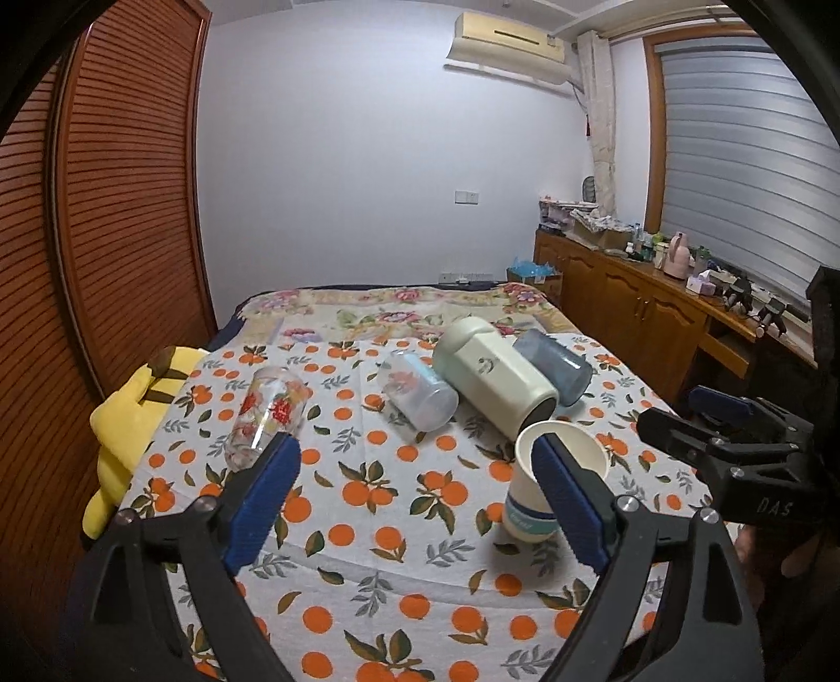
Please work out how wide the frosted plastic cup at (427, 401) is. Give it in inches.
Approximately 2.1 in.

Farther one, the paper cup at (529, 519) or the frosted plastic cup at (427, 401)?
I'd go with the frosted plastic cup.

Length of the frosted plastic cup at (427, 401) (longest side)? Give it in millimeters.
About 96 mm.

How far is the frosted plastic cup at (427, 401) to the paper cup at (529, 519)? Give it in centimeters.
approx 15.2 cm

